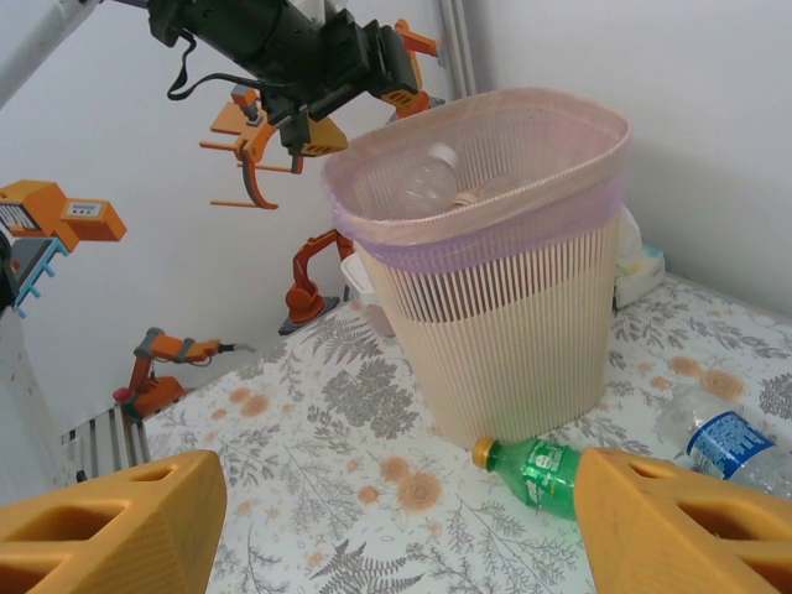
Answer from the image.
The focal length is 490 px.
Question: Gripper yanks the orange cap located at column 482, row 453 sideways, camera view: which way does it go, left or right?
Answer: left

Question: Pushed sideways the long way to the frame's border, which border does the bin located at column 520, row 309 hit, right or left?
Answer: left

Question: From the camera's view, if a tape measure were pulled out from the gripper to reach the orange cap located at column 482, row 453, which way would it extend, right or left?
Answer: right

